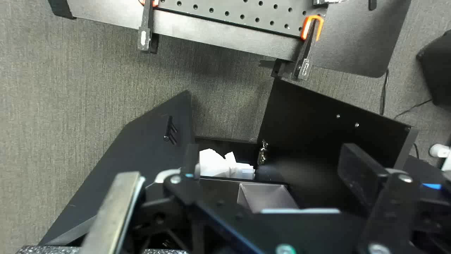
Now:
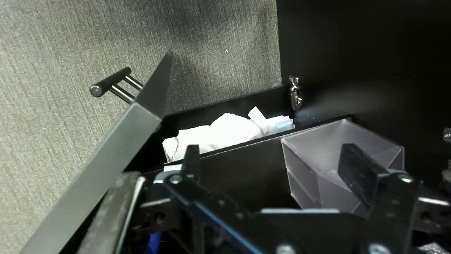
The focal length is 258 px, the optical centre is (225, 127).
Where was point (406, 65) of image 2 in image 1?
[315, 170]
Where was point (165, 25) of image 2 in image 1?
[190, 69]
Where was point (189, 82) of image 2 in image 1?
[191, 114]
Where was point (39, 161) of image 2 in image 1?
[52, 130]
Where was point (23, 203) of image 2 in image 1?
[22, 157]
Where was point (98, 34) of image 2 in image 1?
[140, 57]
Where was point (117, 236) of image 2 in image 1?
on the gripper
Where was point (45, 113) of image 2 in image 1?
[75, 96]
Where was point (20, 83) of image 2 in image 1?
[67, 69]
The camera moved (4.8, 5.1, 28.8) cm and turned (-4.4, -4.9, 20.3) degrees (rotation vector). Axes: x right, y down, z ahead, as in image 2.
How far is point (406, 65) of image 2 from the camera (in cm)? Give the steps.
Match in image 1: (315, 170)
Lens distortion: small
Without the rotation = (315, 170) rotated by (4.4, 4.9, -20.3) degrees = (346, 113)
Shift in x = 346 - 406 = -60 px
Pixels from centre = 346 - 225 = 121 px
Depth = (focal length * move right - pixels from centre * move ahead) / shift = (258 * 4.8 - 121 * 28.8) / (-60) = (1238.4 - 3484.8) / (-60) = -2246.4 / (-60) = 37.4 cm
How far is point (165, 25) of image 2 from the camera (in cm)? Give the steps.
Match in image 1: (190, 69)
Lens distortion: small
Without the rotation = (190, 69) rotated by (4.4, 4.9, -20.3) degrees = (190, 61)
Shift in y = 61 - 25 = 36 px
Pixels from centre = 61 - 127 = -66 px
Depth = (focal length * move down - pixels from centre * move ahead) / shift = (258 * 5.1 - (-66) * 28.8) / 36 = (1315.8 - (-1900.8)) / 36 = 3216.6 / 36 = 89.3 cm
